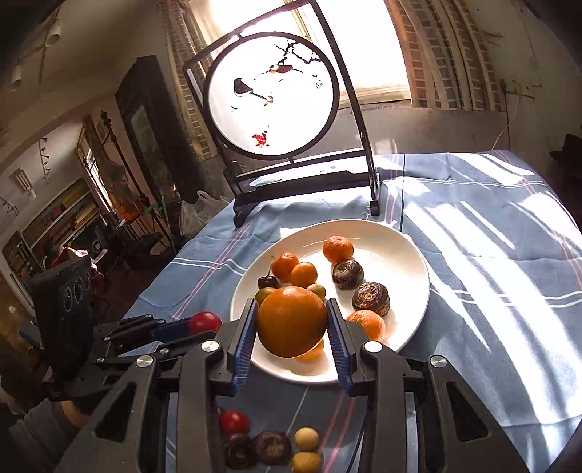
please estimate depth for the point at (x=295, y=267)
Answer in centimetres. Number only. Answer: 30.5
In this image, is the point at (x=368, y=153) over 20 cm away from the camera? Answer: Yes
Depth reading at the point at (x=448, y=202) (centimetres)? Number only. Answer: 34.9
